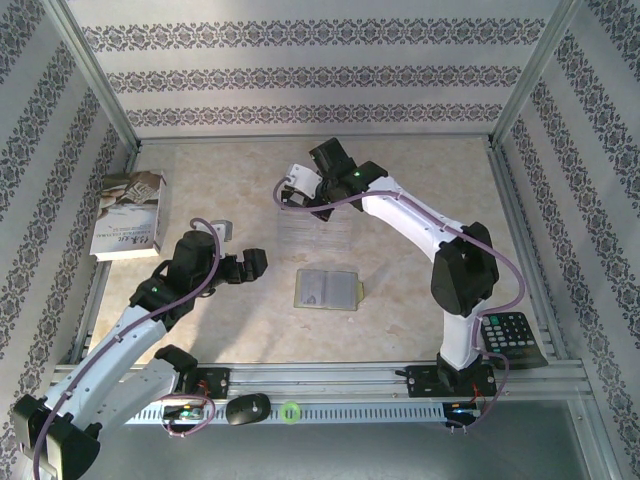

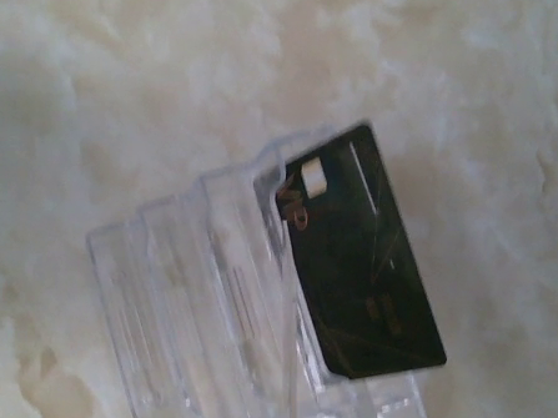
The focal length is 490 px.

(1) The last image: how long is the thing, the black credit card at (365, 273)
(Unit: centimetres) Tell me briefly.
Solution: My estimate is 8.4 cm.
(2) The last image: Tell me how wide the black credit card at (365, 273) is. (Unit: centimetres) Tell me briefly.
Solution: It's about 4.2 cm across.
